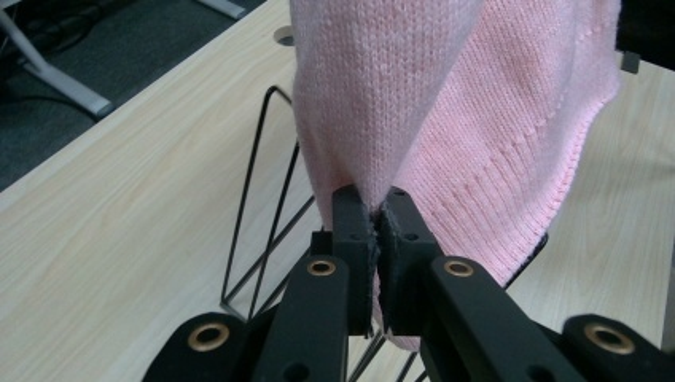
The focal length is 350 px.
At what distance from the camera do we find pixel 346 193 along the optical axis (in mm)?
108

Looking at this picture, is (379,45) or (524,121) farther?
(524,121)

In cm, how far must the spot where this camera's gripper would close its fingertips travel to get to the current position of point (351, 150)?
2.5

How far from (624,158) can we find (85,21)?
201.7cm

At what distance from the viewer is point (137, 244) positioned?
13.09 inches

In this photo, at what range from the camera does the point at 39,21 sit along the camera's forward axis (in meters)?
1.50

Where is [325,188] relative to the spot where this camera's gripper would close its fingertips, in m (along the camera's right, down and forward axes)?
(-0.014, -0.008, 0.012)

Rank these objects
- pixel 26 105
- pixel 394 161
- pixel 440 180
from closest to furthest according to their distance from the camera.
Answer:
1. pixel 394 161
2. pixel 440 180
3. pixel 26 105

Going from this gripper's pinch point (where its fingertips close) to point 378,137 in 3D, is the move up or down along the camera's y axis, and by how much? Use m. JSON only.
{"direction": "up", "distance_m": 0.022}

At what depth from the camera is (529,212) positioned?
16.7cm

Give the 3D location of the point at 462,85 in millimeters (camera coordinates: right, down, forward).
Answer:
(53, -45, 145)

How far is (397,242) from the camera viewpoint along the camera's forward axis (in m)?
0.08

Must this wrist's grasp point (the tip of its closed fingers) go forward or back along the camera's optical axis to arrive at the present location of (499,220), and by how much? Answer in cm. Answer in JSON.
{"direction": "forward", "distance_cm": 4.6}

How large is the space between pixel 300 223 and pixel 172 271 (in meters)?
0.13

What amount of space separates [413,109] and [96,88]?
1642 millimetres

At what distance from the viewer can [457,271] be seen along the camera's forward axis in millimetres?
74

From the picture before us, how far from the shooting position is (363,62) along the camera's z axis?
0.271 ft

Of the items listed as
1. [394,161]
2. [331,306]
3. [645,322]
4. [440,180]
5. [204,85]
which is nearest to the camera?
[331,306]

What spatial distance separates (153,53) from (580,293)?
1676mm

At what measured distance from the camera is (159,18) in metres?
1.59

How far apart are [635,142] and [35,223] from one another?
2.199 ft

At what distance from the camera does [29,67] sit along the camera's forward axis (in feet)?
4.50

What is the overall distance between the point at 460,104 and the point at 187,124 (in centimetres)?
35.6

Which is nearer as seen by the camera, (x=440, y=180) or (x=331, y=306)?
(x=331, y=306)

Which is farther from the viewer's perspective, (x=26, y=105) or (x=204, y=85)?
(x=26, y=105)

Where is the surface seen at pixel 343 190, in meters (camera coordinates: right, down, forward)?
(0.002, 0.000, 0.111)

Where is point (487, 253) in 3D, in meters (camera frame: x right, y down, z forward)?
(0.070, 0.029, 0.161)
